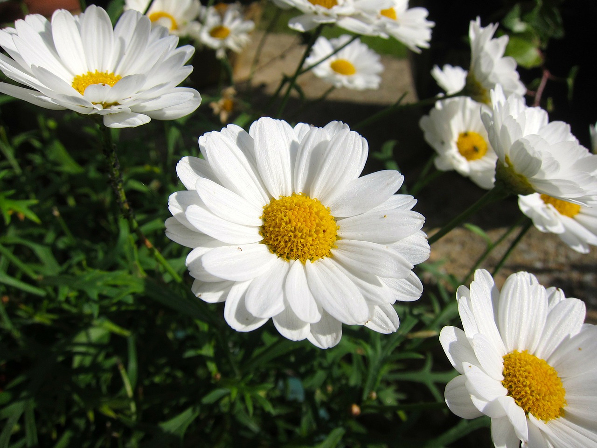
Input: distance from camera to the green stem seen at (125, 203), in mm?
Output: Roughly 116 millimetres.
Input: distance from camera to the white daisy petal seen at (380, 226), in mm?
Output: Roughly 110 millimetres.
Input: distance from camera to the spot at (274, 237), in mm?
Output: Roughly 114 millimetres.
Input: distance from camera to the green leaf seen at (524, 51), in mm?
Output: Roughly 226 millimetres.
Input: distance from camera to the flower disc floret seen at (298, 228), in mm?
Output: Roughly 114 millimetres.
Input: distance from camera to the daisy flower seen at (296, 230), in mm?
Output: Roughly 113 millimetres.
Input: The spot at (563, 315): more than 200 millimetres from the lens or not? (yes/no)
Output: No.
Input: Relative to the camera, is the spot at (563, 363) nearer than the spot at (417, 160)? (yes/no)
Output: Yes.
